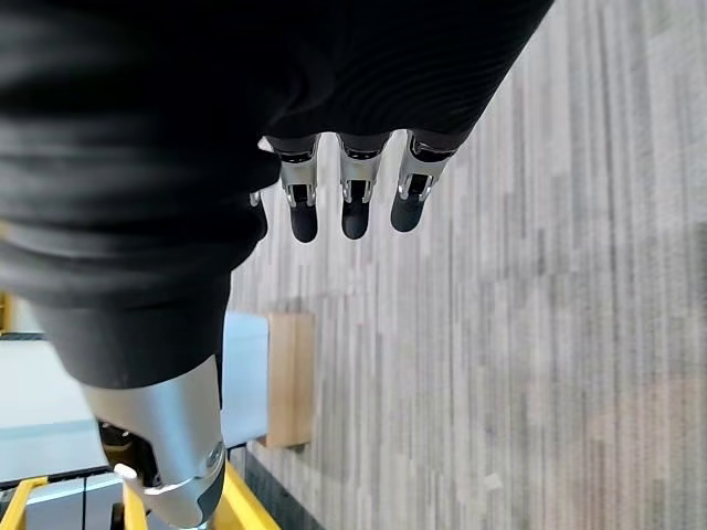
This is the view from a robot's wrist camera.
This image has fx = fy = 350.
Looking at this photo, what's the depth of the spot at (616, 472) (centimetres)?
Depth: 46.6 cm.
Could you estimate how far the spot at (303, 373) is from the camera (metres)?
Depth: 1.057 m.
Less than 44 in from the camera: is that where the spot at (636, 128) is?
yep
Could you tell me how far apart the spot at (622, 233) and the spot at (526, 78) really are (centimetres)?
Somewhere around 28.9 cm.
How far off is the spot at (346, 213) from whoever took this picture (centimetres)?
It's 18.7 cm away.
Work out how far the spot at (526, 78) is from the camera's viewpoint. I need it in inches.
Approximately 22.0 in.
